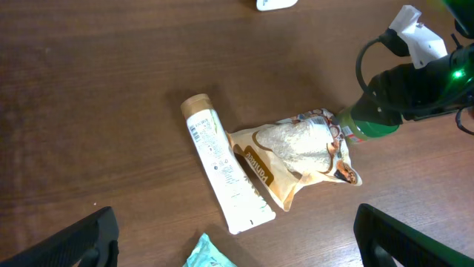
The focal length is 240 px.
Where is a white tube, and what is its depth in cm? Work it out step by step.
Position in the image: (247, 211)
Endpoints: (200, 94), (253, 226)
Apparent span = sqrt((253 - 200)**2 + (226 - 94)**2) = 142 px
True span ~ 20.7 cm
Depth = focal length * true span / apparent span = 240 * 20.7 / 142 = 35.0 cm
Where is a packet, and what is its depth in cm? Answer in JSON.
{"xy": [293, 150], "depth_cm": 38.5}
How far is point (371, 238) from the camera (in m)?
0.084
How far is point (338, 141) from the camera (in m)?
0.400
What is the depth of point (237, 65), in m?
0.438
